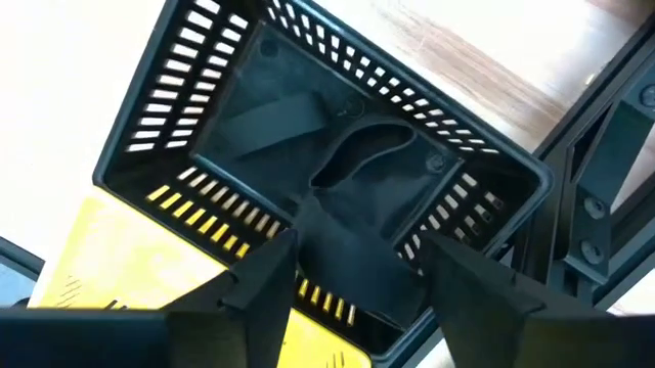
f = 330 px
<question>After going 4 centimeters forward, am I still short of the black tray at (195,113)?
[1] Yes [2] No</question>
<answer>1</answer>
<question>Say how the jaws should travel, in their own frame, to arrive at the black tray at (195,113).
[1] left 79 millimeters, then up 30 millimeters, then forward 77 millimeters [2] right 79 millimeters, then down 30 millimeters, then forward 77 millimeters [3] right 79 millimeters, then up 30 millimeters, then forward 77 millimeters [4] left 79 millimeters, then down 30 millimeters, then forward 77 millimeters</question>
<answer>1</answer>
